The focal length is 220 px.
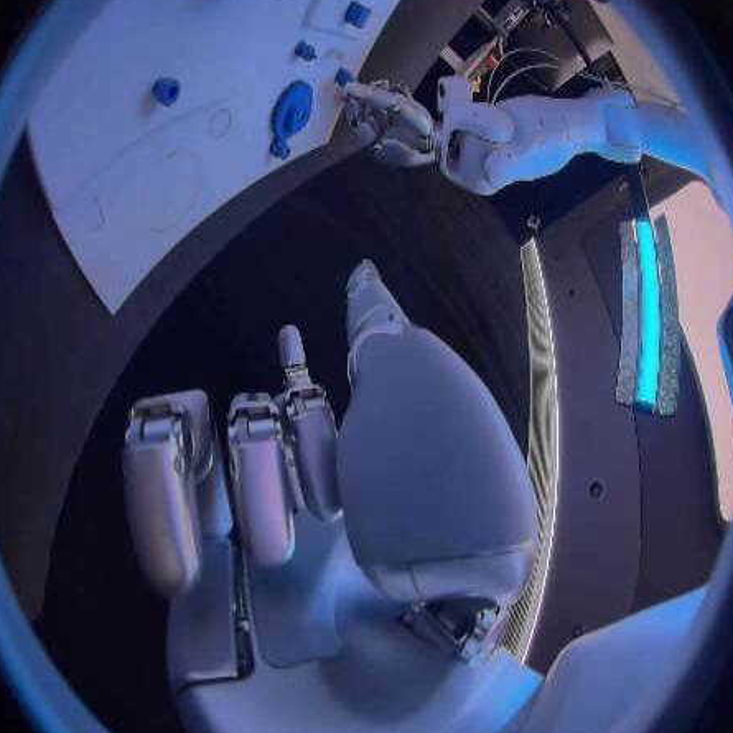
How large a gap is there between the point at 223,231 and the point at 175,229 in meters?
0.108

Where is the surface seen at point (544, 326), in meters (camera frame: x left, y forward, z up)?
(-1.577, 1.601, 0.285)

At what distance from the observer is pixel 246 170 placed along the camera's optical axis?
0.199 metres

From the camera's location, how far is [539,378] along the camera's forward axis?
4.736 feet

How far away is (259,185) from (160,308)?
0.636 feet

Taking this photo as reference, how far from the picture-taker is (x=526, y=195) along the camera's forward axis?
6.595 feet

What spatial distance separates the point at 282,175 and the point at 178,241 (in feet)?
0.687

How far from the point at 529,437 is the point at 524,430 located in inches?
3.46

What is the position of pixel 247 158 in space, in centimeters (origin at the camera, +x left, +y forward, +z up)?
(13.1, 18.7, 18.9)

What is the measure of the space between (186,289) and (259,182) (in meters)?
0.158

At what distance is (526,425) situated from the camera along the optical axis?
130.4 centimetres

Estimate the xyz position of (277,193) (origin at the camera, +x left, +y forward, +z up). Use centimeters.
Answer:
(15.4, 32.9, 24.7)

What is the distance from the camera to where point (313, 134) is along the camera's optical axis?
0.267m

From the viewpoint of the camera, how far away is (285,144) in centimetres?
20.8

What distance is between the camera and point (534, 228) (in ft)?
7.056

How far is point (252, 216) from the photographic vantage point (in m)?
0.301

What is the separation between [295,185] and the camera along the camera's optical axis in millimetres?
375
